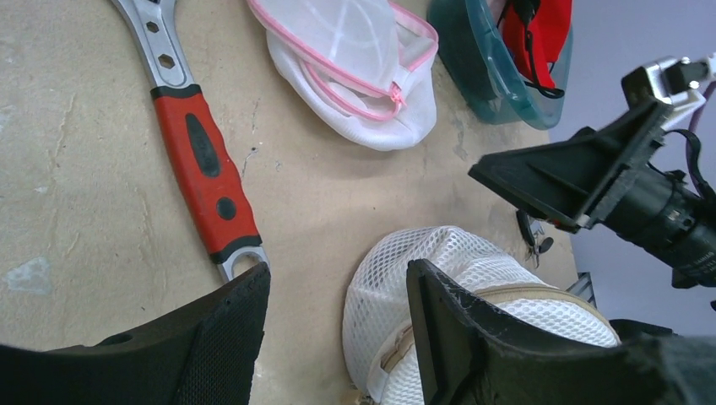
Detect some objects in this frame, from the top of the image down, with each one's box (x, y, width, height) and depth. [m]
- white mesh laundry bag: [247, 0, 190, 151]; 0.288 m
- teal plastic container: [427, 0, 145, 130]; 0.428 m
- red adjustable wrench: [111, 0, 157, 282]; 0.216 m
- red pouch: [502, 0, 70, 89]; 0.489 m
- white mesh laundry bag: [343, 226, 276, 179]; 0.225 m

